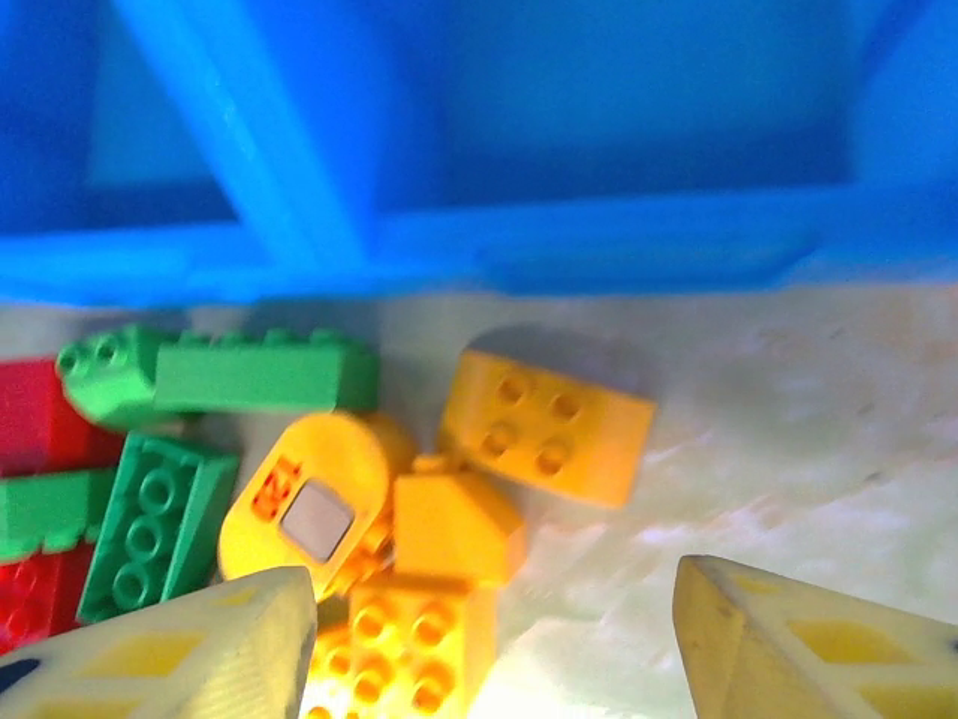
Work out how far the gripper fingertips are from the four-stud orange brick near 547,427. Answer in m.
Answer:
0.075 meters
